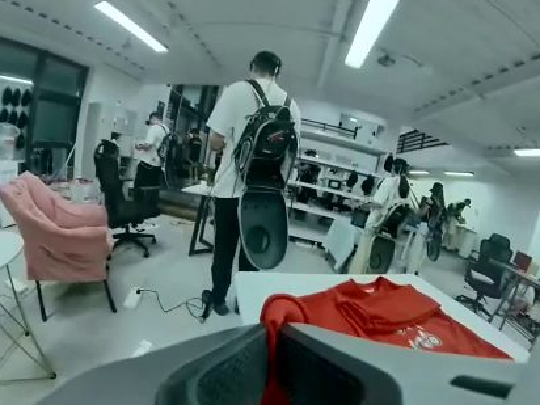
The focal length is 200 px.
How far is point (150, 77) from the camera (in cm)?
336.8
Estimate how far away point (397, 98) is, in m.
2.78
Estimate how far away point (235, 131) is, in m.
1.03
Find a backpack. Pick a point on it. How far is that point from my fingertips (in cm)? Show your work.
Where the fingertips would meet: pixel (282, 318), depth ≈ 11.0 cm
Backpack: pixel (266, 148), depth ≈ 99.5 cm
Forward = object depth − fingertip depth = 99.5 − 11.0 = 88.5 cm
Right of the fingertips ≈ -1.9 cm
Down from the fingertips ≈ -46.8 cm
Total distance = √(forward² + right² + down²) = √(88.5² + (-1.9)² + (-46.8)²) = 100.1 cm
